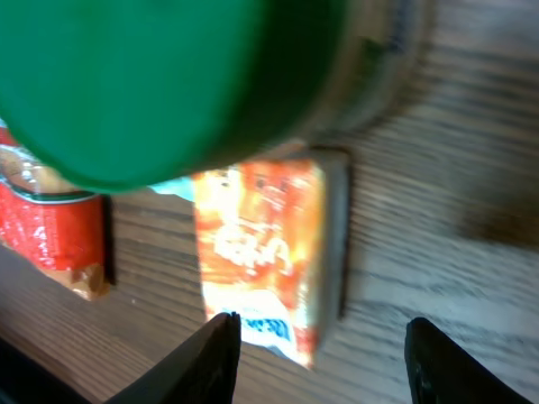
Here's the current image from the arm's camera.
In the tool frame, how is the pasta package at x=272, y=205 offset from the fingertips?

left by 0.6 inches, up by 0.9 inches and forward by 1.2 inches

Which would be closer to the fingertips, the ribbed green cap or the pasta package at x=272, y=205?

pasta package

